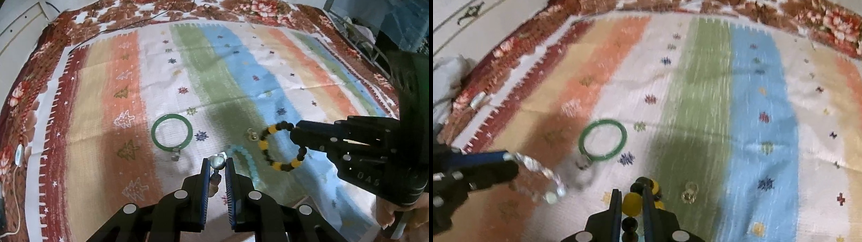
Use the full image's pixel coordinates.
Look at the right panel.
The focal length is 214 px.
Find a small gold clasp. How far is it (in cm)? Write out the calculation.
Pixel: (689, 191)
Edges: (685, 203), (694, 183)
Apparent size = √((694 - 685)² + (203 - 183)²) = 22 px
Physical size ≈ 2.7 cm
Distance = focal length × physical size / apparent size = 214 × 2.7 / 22 = 26.3 cm
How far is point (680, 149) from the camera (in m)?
0.284
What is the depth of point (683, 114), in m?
0.319
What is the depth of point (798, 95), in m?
0.300
